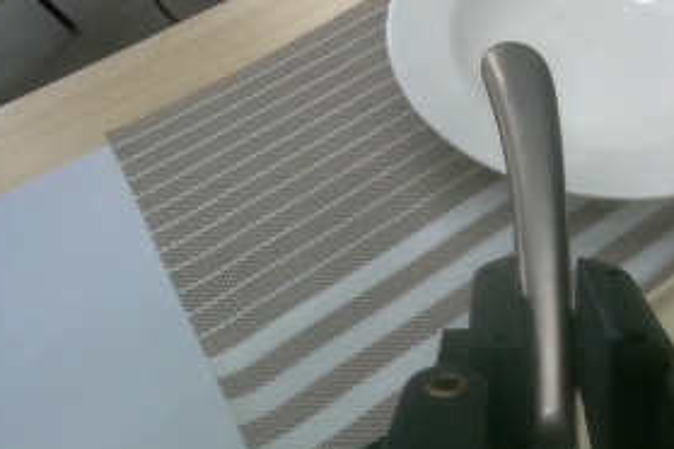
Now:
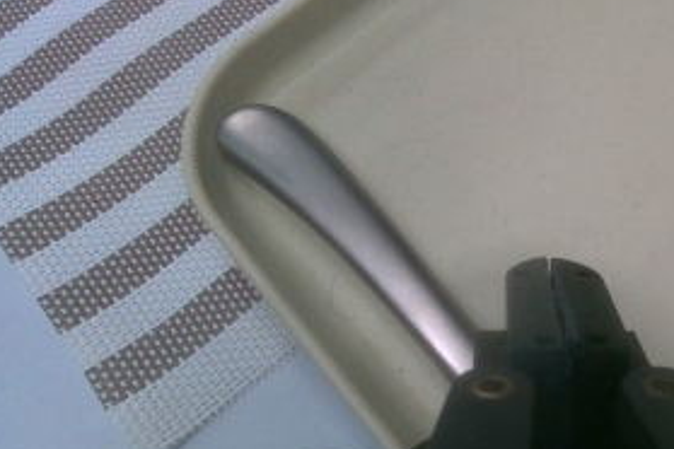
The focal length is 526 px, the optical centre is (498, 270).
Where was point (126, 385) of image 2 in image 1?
out of view
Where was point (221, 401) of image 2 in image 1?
out of view
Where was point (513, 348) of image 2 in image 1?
on the gripper
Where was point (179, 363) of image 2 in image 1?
out of view
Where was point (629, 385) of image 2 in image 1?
on the gripper
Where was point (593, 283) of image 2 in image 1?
on the gripper
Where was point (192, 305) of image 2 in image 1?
out of view
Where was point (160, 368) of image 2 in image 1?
out of view
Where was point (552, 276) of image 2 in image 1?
on the gripper
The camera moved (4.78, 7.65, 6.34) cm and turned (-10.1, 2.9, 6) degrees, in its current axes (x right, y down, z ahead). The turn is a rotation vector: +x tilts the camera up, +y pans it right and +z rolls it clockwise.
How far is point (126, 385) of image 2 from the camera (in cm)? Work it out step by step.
Match in image 1: out of view, so can't triangulate
Estimated depth: about 12.0 cm
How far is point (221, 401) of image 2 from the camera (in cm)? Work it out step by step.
Match in image 1: out of view, so can't triangulate
Estimated depth: about 11.9 cm
